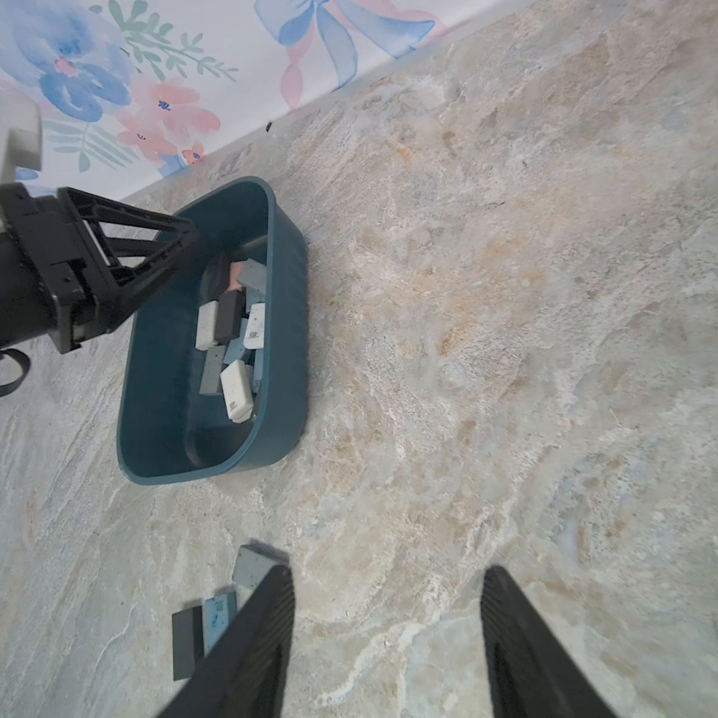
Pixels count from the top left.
- In pixel coordinates where y counts downward from the top row, which of the sleeved white eraser seen at x=206, y=318 or the blue eraser seen at x=222, y=604 has the larger y value? Answer in JSON.
- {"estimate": "the blue eraser"}
- Which vertical edge of the frame is the closest one to the sleeved white eraser seen at x=206, y=318, right or left? Answer in JSON.
- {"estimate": "left"}
- Ignoring the half of the frame that the black eraser seen at x=190, y=619 is missing from, which half remains to look at, right or left? Answer in JSON.
- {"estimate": "left"}
